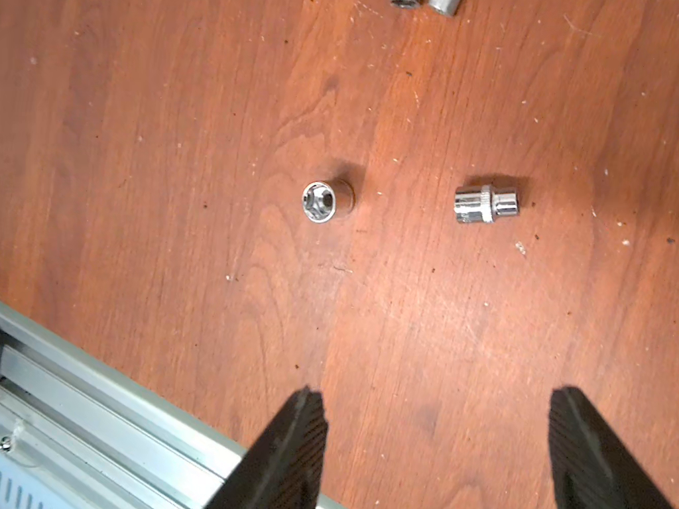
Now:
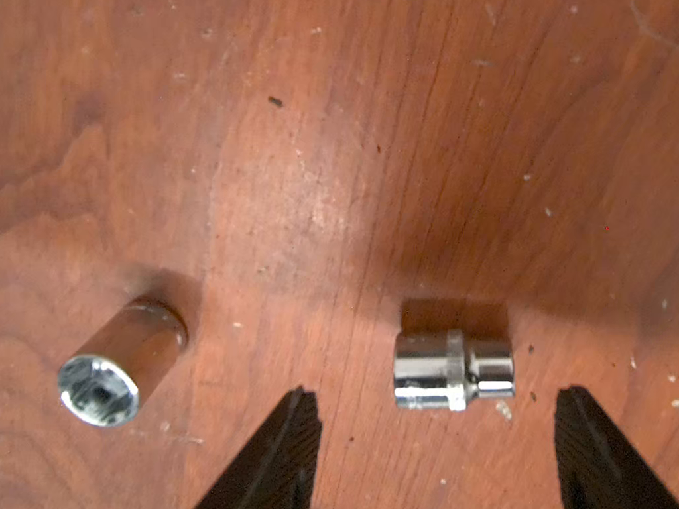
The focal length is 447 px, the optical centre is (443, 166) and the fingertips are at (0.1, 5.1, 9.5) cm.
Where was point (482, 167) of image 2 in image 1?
[501, 98]
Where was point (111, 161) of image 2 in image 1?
[335, 107]
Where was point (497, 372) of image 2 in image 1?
[507, 201]
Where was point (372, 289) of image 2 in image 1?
[448, 169]
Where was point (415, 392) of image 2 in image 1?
[464, 209]
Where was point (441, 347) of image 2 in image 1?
[478, 189]
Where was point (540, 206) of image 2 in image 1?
[531, 117]
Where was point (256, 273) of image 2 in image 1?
[392, 162]
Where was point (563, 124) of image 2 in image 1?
[539, 74]
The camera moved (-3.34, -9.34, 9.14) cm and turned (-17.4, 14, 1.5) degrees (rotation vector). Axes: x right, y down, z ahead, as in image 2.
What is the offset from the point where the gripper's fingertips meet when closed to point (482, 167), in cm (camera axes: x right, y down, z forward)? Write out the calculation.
Same point in image 1: (501, 98)
Lens distortion: small
Corrected for the turn = (501, 98) rotated by (17.4, -14, -1.5) degrees = (387, -53)
Shift in y = -53 − 167 = -220 px
Pixels from centre = -53 − 166 = -219 px
Depth = (focal length × move down − pixels from centre × move ahead) ÷ shift = (447 × (-9.34) − (-219) × 9.14) ÷ (-220) = (-4174.98 − (-2001.66)) ÷ (-220) = -2173.32 ÷ (-220) = 9.9 cm
Right of the camera = (x − centre x) × depth ÷ focal length = (482 − 443) × 9.9 ÷ 447 = 0.9 cm
Down from the camera = (y − centre y) × depth ÷ focal length = (167 − 166) × 9.9 ÷ 447 = 0.0 cm
Offset = (right, down, depth) − fingertips = (0.9, 0.0, 9.9) − (0.1, 5.1, 9.5) = (0.8, -5.1, 0.4) cm
Would the fingertips close on that exact spot? no
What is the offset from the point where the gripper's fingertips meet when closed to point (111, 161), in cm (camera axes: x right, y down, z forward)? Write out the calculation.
Same point in image 1: (335, 107)
Lens distortion: small
Corrected for the turn = (335, 107) rotated by (17.4, -14, -1.5) degrees = (187, -52)
Shift in y = -52 − 161 = -213 px
Pixels from centre = -52 − 166 = -218 px
Depth = (focal length × move down − pixels from centre × move ahead) ÷ shift = (447 × (-9.34) − (-218) × 9.14) ÷ (-213) = (-4174.98 − (-1992.52)) ÷ (-213) = -2182.46 ÷ (-213) = 10.2 cm
Right of the camera = (x − centre x) × depth ÷ focal length = (111 − 443) × 10.2 ÷ 447 = -7.6 cm
Down from the camera = (y − centre y) × depth ÷ focal length = (161 − 166) × 10.2 ÷ 447 = -0.1 cm
Offset = (right, down, depth) − fingertips = (-7.6, -0.1, 10.2) − (0.1, 5.1, 9.5) = (-7.7, -5.2, 0.7) cm
Would the fingertips close on that exact spot? no
